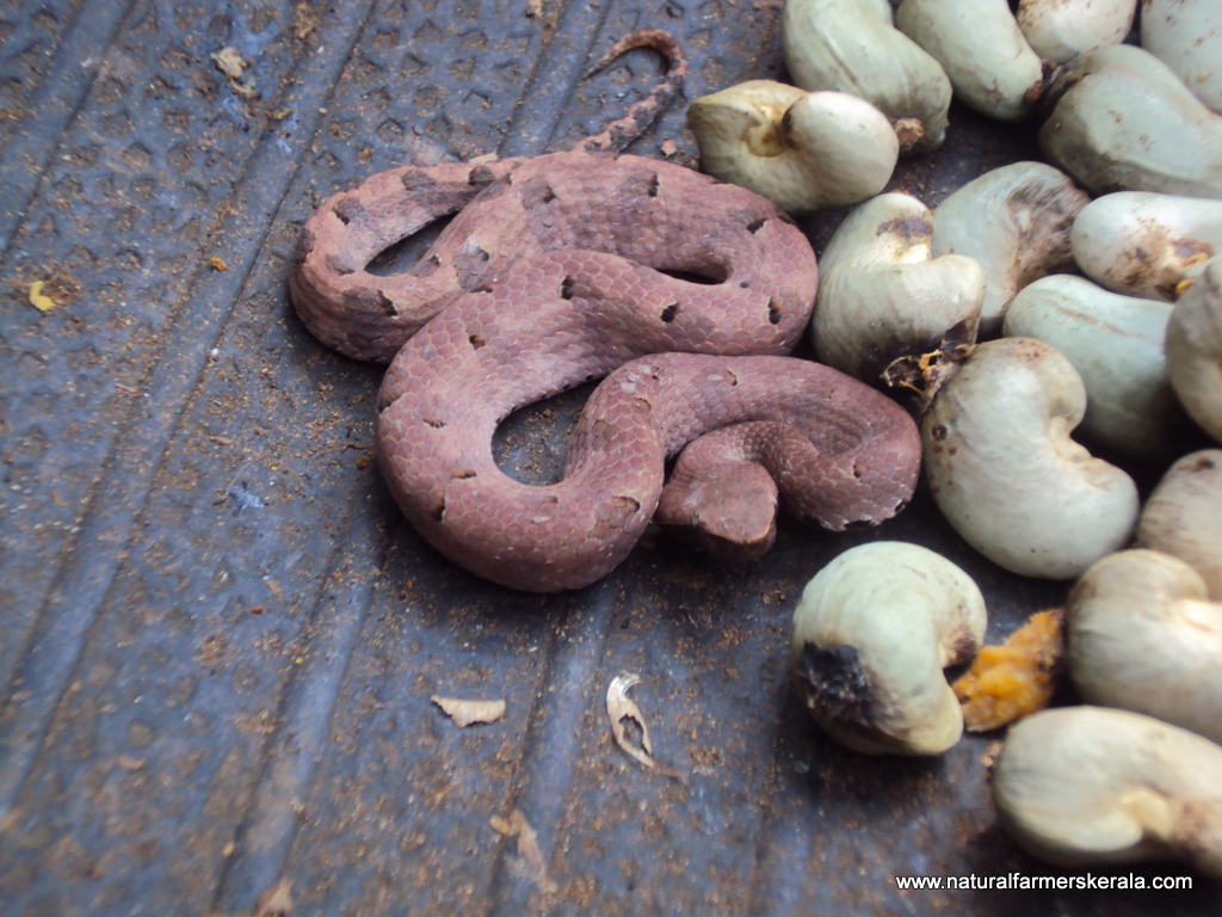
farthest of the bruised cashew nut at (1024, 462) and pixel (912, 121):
Pixel (912, 121)
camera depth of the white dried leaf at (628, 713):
16.0 centimeters
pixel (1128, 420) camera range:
16.4 centimeters
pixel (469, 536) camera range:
15.8 centimeters
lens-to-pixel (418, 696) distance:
15.8 centimeters
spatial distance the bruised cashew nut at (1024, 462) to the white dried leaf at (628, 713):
6.9 centimeters
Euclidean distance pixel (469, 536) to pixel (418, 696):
2.5 centimeters
